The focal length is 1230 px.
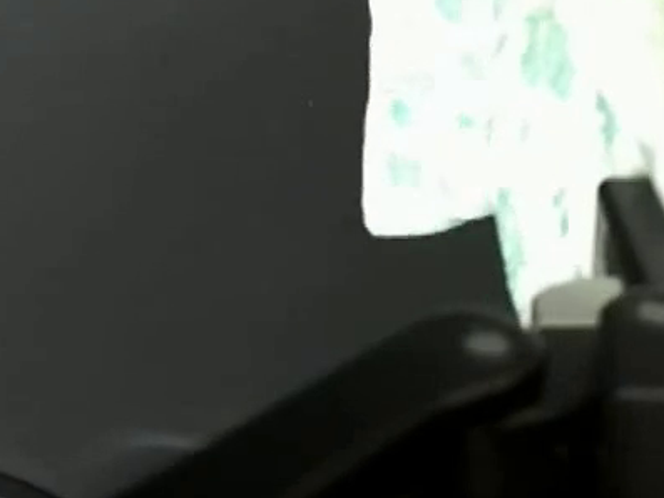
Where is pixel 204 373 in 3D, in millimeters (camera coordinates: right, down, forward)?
(-50, 49, 510)

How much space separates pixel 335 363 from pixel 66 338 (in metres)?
0.11

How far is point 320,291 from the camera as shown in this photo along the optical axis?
47.9cm

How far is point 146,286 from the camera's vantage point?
0.49 m

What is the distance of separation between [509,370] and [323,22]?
12.48 inches

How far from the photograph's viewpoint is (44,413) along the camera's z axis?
1.761 ft

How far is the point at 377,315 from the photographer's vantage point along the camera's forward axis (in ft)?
1.57

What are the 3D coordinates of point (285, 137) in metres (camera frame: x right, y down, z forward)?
(-0.017, -0.041, 0.446)

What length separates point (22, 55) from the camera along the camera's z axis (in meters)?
0.45

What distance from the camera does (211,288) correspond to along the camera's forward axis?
0.49m

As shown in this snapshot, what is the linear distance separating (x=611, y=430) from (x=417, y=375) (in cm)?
2.1

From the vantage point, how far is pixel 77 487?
21.90 inches

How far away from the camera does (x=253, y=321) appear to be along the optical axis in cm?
49.2

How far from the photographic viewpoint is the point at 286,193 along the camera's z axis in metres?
0.46

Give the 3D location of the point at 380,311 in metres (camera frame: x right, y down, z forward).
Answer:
(0.019, 0.024, 0.478)

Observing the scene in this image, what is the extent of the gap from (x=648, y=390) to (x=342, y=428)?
0.03 m

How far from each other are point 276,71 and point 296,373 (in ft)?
0.43

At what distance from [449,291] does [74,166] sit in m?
0.15
